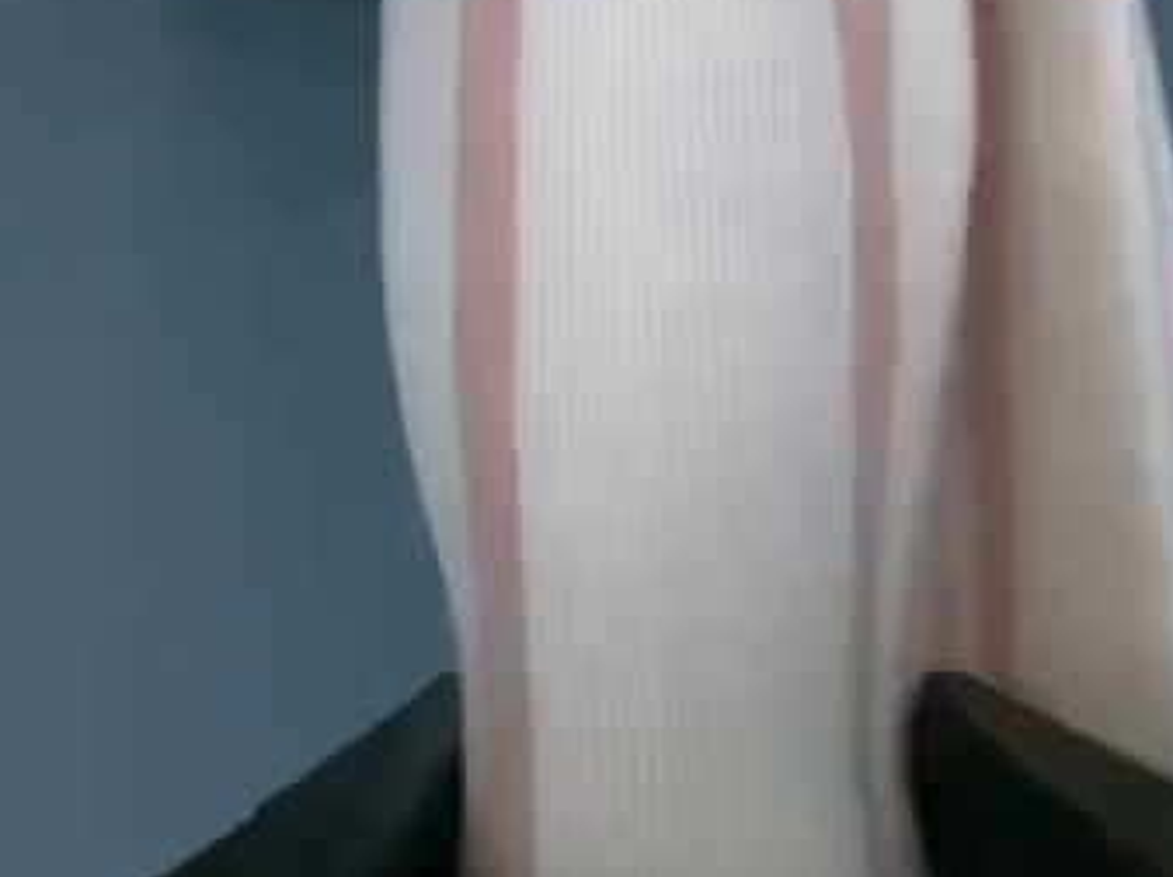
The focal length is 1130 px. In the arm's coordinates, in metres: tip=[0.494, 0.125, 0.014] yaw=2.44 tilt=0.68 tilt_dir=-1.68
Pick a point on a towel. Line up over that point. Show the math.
Towel: at (708, 415)
Spot straight below the gripper: (720, 714)
Gap right in the picture ≈ 0.006 m
Gap up in the picture ≈ 0.024 m
Picture right, in the arm's axes = (cos(yaw), sin(yaw)) = (cos(2.44), sin(2.44)) = (-0.764, 0.645)
Picture up, in the arm's axes = (-sin(yaw), cos(yaw)) = (-0.645, -0.764)
Move = gap right · picture right + gap up · picture up = 0.006 · (-0.764, 0.645) + 0.024 · (-0.645, -0.764) = (-0.020, -0.014) m
Target = tip + move = (0.494, 0.125) + (-0.020, -0.014) = (0.474, 0.111) m
Length of the move = √((-0.020)² + (-0.014)²) = 0.024 m
Lined up before moving (within 0.02 m)? 0.024 ≥ 0.02, so no
